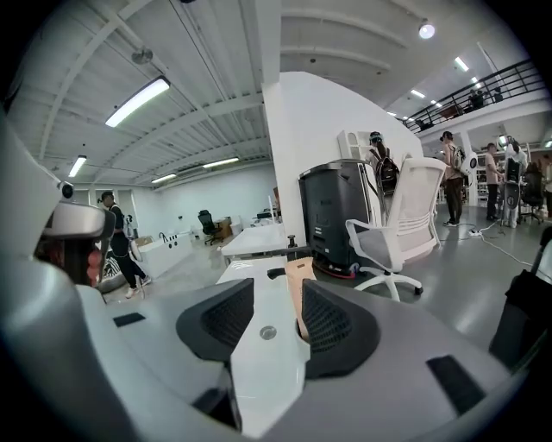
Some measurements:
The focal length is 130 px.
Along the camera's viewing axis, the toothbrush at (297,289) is 0.17 metres out.
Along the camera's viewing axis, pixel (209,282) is 1.88 metres out.
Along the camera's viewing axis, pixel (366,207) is 1.03 metres out.
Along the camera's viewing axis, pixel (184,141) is 2.52 metres out.
